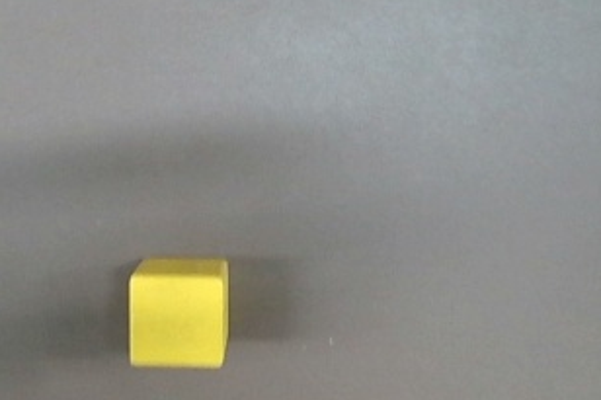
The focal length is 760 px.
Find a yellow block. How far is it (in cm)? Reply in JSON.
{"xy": [176, 291], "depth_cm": 39.8}
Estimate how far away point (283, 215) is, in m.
0.437
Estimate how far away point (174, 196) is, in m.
0.437
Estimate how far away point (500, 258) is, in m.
0.438
